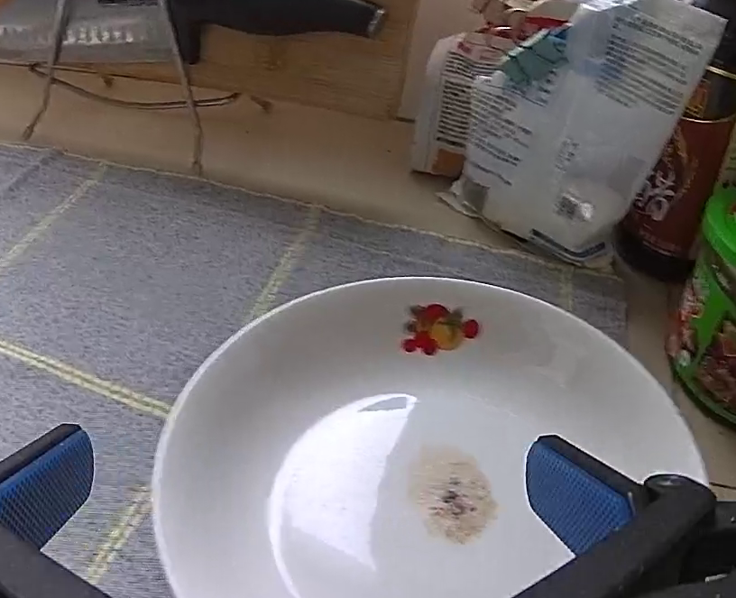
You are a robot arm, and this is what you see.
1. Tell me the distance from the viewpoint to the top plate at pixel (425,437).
25.1cm.
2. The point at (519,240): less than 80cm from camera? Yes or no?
Yes.
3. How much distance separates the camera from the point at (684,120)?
30.1cm.
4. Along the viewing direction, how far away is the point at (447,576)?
21.0cm.
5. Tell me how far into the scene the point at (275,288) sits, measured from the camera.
33.3cm.
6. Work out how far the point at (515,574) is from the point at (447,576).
2.3cm.
